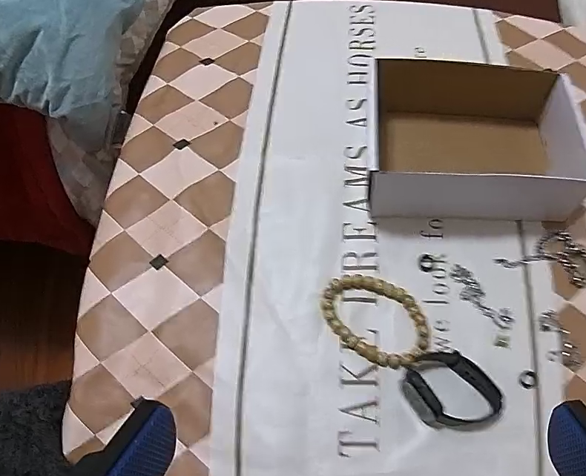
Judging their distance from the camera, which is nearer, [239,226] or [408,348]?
[408,348]

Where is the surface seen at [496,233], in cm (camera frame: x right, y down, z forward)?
(16.9, -0.6, 35.3)

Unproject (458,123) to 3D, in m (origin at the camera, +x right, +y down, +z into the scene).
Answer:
(0.153, -0.111, 0.402)

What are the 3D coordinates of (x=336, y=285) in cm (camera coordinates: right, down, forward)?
(3.3, 3.7, 34.6)

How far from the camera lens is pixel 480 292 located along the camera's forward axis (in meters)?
0.333

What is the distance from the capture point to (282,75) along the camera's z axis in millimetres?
455

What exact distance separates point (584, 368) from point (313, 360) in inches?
8.51

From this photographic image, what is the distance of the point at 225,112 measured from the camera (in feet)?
1.448

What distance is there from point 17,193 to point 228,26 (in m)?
0.374

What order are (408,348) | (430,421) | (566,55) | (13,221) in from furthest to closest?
(13,221), (566,55), (408,348), (430,421)

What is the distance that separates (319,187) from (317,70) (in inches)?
5.77

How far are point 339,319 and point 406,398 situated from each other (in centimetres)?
7.8

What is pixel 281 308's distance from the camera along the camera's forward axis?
34.7 cm

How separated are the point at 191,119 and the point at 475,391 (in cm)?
36.1

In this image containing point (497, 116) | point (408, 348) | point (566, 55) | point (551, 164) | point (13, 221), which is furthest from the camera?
point (13, 221)

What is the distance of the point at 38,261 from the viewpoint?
92.0cm

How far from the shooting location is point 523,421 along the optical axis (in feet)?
0.937

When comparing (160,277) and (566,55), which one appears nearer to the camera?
(160,277)

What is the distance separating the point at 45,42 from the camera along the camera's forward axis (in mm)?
399

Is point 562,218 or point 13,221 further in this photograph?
point 13,221

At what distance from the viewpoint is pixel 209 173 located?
0.410 meters

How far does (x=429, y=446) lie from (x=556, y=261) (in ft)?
0.613

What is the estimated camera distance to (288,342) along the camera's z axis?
1.099ft
